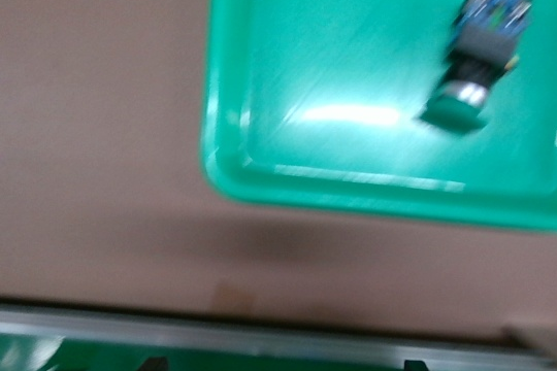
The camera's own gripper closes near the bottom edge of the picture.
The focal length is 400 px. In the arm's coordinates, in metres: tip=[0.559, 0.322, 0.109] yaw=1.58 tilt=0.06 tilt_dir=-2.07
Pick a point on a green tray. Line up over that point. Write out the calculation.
Green tray: at (326, 66)
Where the gripper would land: (308, 296)
Error right in the image ≈ 0.014 m
Error up in the image ≈ 0.155 m
Image right, in the arm's axes = (cos(yaw), sin(yaw)) = (cos(1.58), sin(1.58)) = (-0.009, 1.000)
Image up, in the arm's axes = (-sin(yaw), cos(yaw)) = (-1.000, -0.009)
Move = error right × image right + error up × image up = 0.014 × (-0.009, 1.000) + 0.155 × (-1.000, -0.009) = (-0.155, 0.013) m
New position = tip + move = (0.559, 0.322) + (-0.155, 0.013) = (0.404, 0.335) m
Length of the move = √((-0.155)² + 0.013²) = 0.156 m
Already lined up (within 0.02 m)? 0.156 ≥ 0.02, so no
